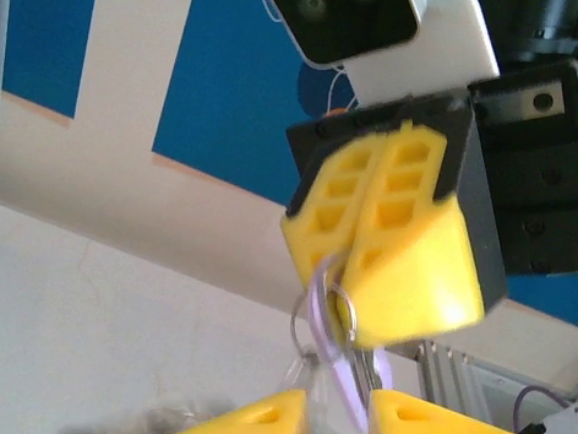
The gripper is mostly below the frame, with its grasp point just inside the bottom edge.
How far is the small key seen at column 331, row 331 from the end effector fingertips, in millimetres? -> 20mm
